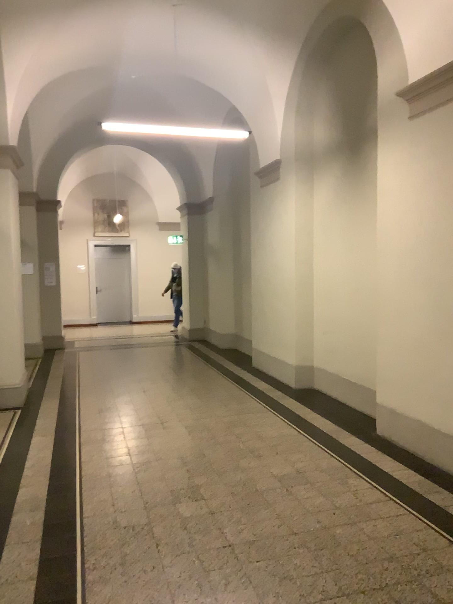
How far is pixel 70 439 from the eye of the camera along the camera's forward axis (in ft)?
15.2

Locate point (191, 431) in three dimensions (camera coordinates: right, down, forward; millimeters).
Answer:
(-329, 1302, 4805)

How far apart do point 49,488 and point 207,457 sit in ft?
4.07

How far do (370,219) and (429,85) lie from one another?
4.05ft

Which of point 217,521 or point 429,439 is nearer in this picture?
point 217,521

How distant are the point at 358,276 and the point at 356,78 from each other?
1.87 metres

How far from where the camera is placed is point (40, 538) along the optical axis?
2975 millimetres

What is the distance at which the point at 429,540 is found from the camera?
2902mm

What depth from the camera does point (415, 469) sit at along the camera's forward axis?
12.6ft

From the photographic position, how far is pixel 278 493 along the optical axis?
3.50m

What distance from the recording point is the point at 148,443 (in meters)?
4.52

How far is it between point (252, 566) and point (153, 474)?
1.38m

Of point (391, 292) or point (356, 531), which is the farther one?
point (391, 292)

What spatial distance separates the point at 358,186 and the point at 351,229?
1.33 feet

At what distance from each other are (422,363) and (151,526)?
2393 mm

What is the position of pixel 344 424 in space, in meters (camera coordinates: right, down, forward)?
(1.15, 1.25, 4.88)

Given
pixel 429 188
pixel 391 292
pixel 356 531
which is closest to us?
pixel 356 531

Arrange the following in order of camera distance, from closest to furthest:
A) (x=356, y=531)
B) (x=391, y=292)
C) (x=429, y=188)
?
(x=356, y=531) → (x=429, y=188) → (x=391, y=292)

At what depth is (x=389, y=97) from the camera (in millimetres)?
4406

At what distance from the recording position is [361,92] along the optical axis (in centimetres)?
467

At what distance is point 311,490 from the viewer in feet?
11.6

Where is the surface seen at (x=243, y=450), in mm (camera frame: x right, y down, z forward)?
(149, 1325, 4297)
